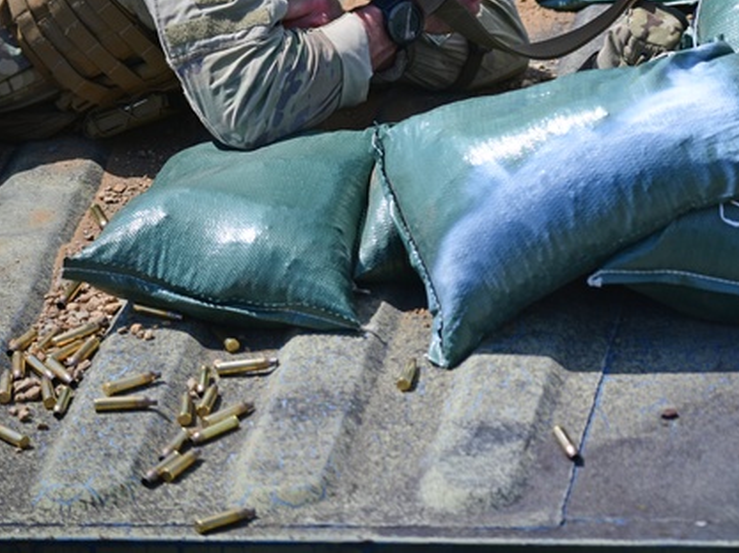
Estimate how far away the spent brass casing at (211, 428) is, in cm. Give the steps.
Opposite edges: (189, 440), (239, 417)
Actual size ≈ 10.2 cm
Apparent size = √((239 − 189)² + (440 − 417)²) = 55 px
Focal length ≈ 4590 px
Distance = focal length × actual size ÷ apparent size = 4590 × 10.2 ÷ 55 = 851.2 cm
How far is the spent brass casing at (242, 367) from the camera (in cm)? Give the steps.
Opposite edges: (213, 369), (278, 362)
Actual size ≈ 12.7 cm
Apparent size = √((278 − 213)² + (369 − 362)²) = 65 px
Distance = focal length × actual size ÷ apparent size = 4590 × 12.7 ÷ 65 = 896.8 cm
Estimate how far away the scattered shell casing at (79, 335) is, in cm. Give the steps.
Opposite edges: (51, 343), (101, 325)
Actual size ≈ 10.6 cm
Apparent size = √((101 − 51)² + (343 − 325)²) = 53 px
Distance = focal length × actual size ÷ apparent size = 4590 × 10.6 ÷ 53 = 918.0 cm
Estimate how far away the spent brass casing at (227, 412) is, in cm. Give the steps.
Opposite edges: (201, 418), (253, 408)
Actual size ≈ 9.9 cm
Apparent size = √((253 − 201)² + (418 − 408)²) = 53 px
Distance = focal length × actual size ÷ apparent size = 4590 × 9.9 ÷ 53 = 857.4 cm
